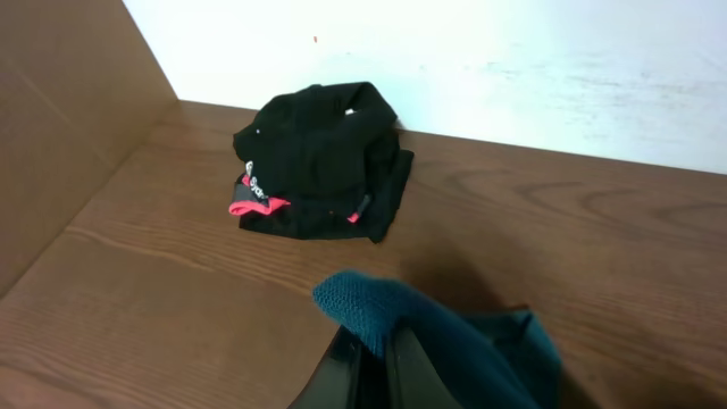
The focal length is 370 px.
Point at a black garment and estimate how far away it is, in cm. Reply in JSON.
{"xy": [319, 140], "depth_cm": 49.5}
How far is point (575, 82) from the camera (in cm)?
53.5
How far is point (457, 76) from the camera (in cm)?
58.0
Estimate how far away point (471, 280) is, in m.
0.508
